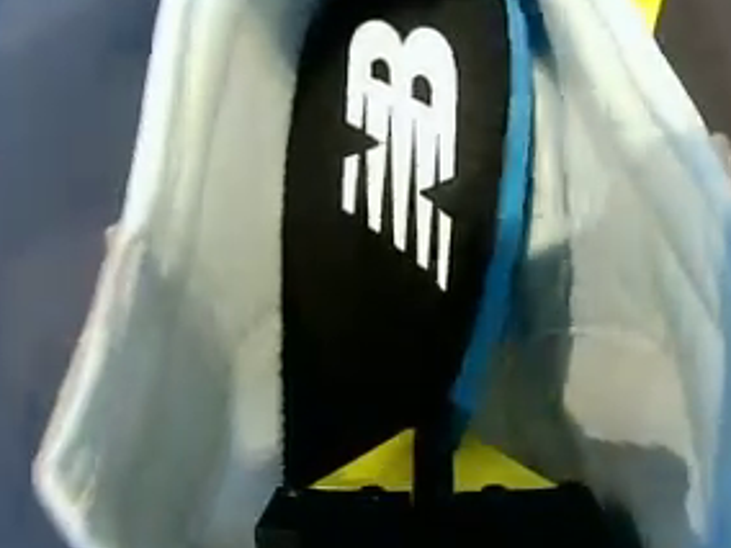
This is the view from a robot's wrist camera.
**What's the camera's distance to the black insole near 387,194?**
10.7 centimetres.

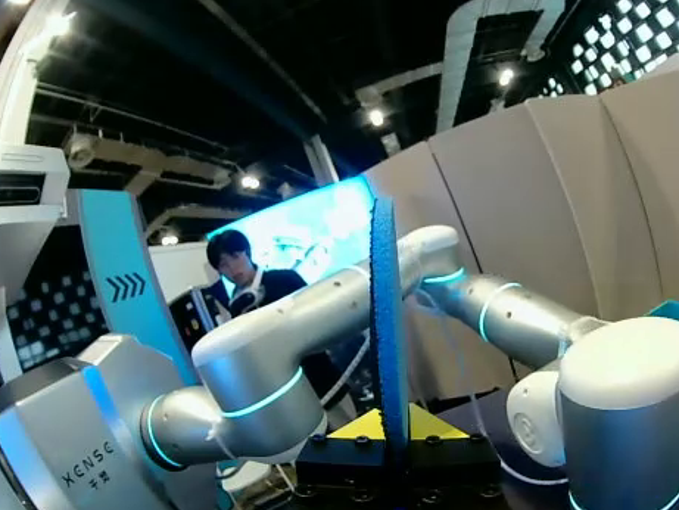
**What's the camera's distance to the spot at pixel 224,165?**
565.8 centimetres.

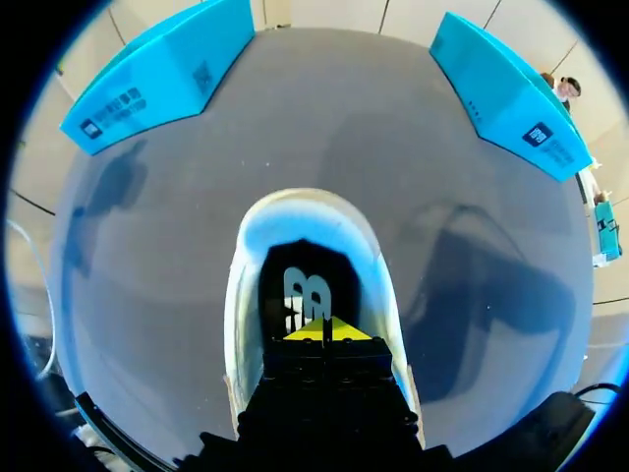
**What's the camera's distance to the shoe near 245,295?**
9.3 centimetres.

